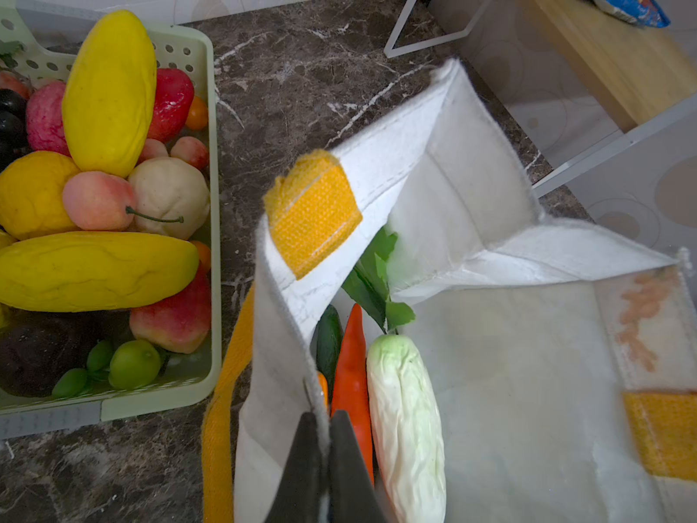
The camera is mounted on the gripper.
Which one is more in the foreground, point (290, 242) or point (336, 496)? Point (336, 496)
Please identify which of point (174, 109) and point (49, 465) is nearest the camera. Point (49, 465)
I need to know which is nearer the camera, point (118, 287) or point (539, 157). Point (118, 287)
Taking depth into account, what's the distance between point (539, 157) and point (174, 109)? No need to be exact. About 0.54 meters
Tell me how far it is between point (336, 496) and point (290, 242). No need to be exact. About 0.07 meters
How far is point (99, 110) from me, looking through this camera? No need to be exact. About 0.19 meters
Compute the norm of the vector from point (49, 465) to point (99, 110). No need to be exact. About 0.24 meters
